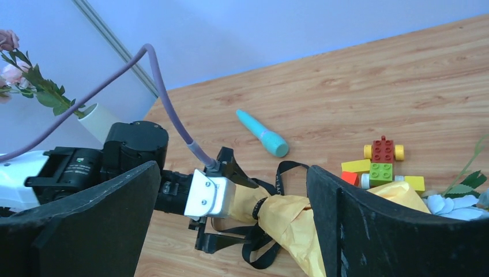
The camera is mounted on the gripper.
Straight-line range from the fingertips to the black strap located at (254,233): 32.2 cm.
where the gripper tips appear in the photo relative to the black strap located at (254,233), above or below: Above.
